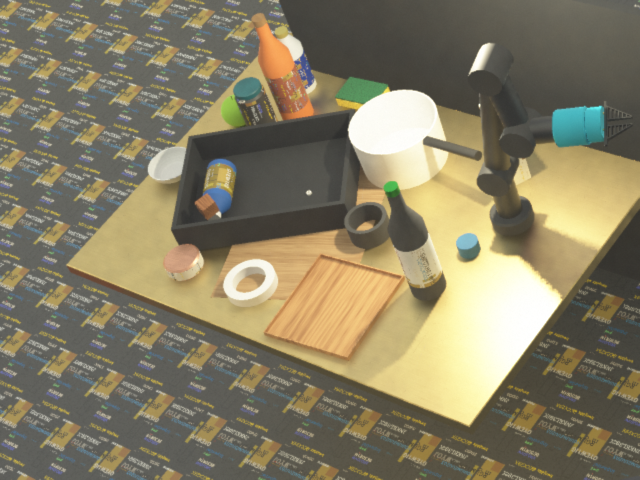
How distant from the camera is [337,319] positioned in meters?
3.921

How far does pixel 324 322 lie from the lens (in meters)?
3.926

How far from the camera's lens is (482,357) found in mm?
3738

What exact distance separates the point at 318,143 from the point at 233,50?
4.657ft

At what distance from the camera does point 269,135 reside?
432.3 centimetres

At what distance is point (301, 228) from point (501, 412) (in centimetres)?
70.0

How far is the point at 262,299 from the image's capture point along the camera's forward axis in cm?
402.0

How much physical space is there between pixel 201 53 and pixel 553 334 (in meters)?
1.689

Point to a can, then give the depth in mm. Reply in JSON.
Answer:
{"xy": [183, 262], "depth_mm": 4132}

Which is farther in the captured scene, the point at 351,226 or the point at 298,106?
the point at 298,106

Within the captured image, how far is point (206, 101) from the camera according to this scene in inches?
218.19

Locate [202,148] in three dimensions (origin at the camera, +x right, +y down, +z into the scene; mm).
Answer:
(-272, -212, 4372)

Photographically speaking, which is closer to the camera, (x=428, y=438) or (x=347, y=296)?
(x=347, y=296)

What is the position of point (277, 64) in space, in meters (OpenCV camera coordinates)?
(-0.096, -0.396, 4.263)

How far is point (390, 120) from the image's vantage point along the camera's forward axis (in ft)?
13.925

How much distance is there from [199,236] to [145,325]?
861mm

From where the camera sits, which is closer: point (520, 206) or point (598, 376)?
point (520, 206)

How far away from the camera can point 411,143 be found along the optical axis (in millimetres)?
4225
